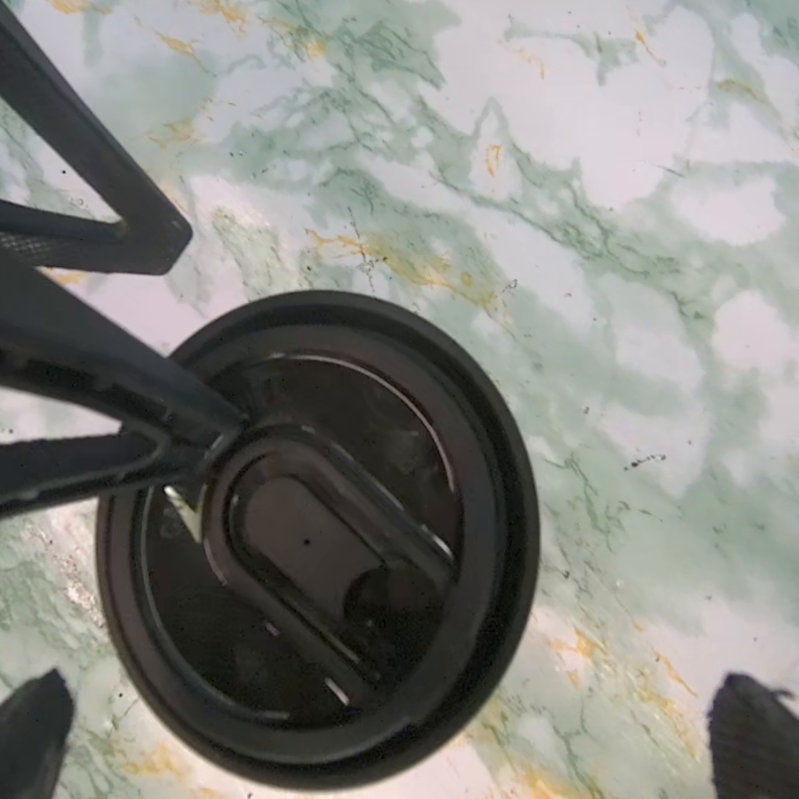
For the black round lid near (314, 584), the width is 6 cm.
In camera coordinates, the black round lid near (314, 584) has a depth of 12 cm.
